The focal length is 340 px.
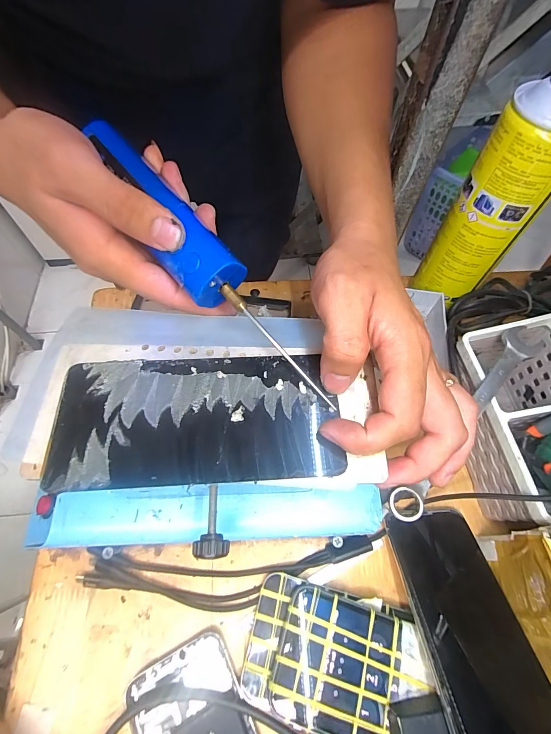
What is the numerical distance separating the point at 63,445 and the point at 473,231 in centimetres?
33.9

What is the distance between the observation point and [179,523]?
0.700 ft

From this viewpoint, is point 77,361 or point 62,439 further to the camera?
point 77,361

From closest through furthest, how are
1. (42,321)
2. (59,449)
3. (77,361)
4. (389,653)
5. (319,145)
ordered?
(59,449)
(77,361)
(389,653)
(319,145)
(42,321)

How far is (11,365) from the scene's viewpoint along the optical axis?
3.430 feet

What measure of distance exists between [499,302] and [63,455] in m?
0.41

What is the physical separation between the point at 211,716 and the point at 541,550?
0.777 ft

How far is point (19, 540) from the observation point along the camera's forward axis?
2.767ft

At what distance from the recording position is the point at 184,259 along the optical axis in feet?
0.64

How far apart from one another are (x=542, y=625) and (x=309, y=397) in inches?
8.04

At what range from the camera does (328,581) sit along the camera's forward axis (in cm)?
26.7

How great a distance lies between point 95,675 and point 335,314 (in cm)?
29.6

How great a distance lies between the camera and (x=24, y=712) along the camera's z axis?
0.747 feet

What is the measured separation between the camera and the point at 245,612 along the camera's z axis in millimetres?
259

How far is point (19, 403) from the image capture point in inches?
40.16

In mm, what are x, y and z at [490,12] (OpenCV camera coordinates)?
(116, -191, 184)

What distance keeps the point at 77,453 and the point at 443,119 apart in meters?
0.31

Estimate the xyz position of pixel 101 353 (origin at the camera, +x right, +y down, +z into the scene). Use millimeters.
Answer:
(-105, -8, 206)

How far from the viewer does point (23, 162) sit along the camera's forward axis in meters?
0.17

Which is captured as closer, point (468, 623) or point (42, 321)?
point (468, 623)

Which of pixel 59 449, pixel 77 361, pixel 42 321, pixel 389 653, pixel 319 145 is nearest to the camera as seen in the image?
pixel 59 449

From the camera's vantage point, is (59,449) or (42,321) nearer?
(59,449)

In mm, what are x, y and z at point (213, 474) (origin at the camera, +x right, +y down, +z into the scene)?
(-32, 55, 175)
